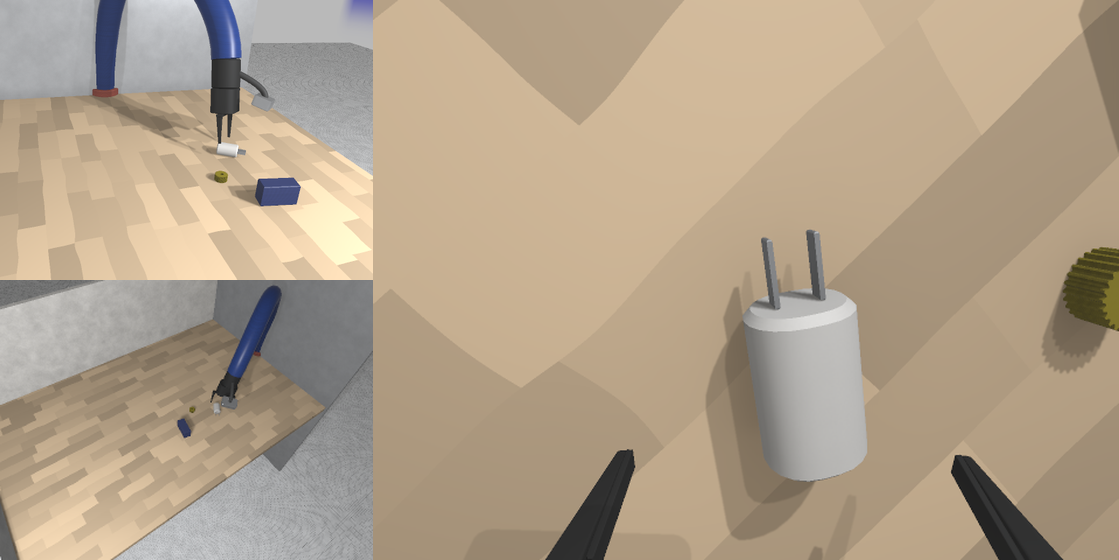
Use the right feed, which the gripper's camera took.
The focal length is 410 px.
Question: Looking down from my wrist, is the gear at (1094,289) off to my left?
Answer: nope

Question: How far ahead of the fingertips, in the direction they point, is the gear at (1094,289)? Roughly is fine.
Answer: Counting only the direction the gripper points, the gear at (1094,289) is ahead of the jaw tips by 0.05 meters.

